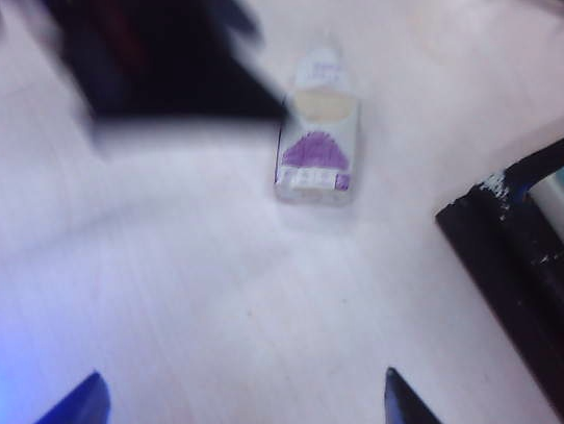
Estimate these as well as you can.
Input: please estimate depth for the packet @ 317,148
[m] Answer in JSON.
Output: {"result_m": 0.314}
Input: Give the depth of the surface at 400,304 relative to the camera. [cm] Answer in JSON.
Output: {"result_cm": 30.7}
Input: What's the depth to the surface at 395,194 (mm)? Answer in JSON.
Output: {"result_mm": 334}
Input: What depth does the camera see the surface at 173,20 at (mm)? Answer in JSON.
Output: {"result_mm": 140}
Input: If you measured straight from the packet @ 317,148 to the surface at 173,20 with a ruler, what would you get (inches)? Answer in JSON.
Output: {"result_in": 7.2}
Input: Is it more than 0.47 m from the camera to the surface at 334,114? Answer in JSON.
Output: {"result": false}
